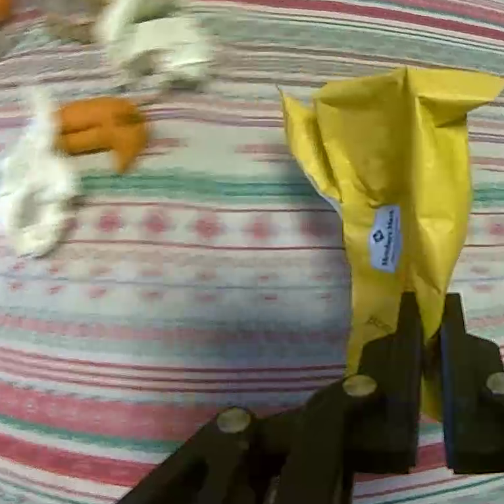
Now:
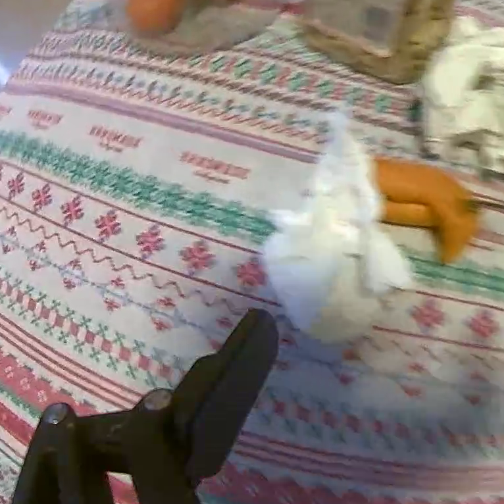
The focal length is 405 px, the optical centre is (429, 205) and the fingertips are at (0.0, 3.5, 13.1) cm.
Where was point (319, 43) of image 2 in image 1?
[57, 31]
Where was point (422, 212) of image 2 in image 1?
[94, 136]
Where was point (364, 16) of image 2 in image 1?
out of view
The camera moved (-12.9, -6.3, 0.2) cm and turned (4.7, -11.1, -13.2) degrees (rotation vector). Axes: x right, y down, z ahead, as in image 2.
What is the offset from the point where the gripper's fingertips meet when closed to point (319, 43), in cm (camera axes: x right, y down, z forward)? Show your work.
Same point in image 1: (57, 31)
Lens distortion: too large to triangulate
Depth by eye: about 22.9 cm
Right of the camera: about -6.8 cm
Down from the camera: about -9.9 cm
Offset = (right, down, depth) - fingertips = (-6.8, -9.9, 22.9) - (0.0, 3.5, 13.1) = (-6.8, -13.4, 9.8) cm
Between the fingers? no
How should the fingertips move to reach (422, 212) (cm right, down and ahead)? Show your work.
Same point in image 1: (94, 136)
Lens distortion: too large to triangulate
Depth by eye: about 19.1 cm
Right of the camera = (x - centre x) * depth / focal length = (422 - 429) * 19.1 / 405 = -0.3 cm
Down from the camera = (y - centre y) * depth / focal length = (212 - 205) * 19.1 / 405 = 0.3 cm
Offset = (right, down, depth) - fingertips = (-0.3, 0.3, 19.1) - (0.0, 3.5, 13.1) = (-0.3, -3.2, 6.0) cm
Between the fingers? no
